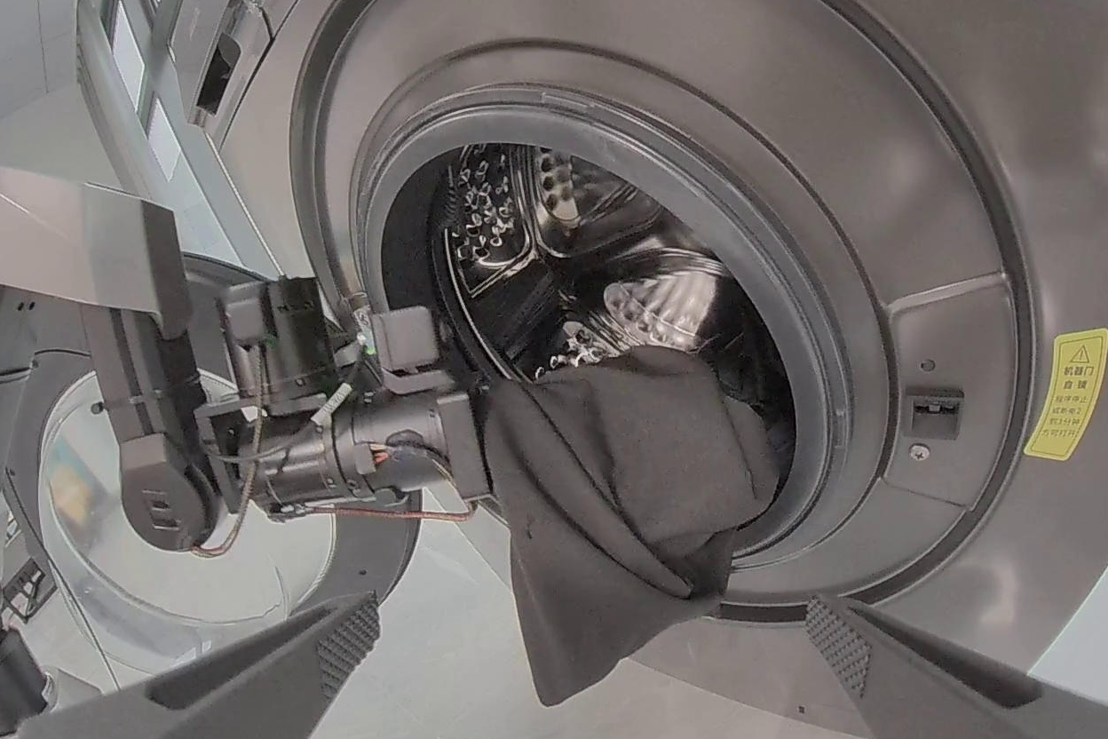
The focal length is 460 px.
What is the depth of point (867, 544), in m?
0.202
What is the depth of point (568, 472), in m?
0.190
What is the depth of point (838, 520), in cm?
20.4
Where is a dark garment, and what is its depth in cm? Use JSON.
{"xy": [625, 469], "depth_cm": 20.0}
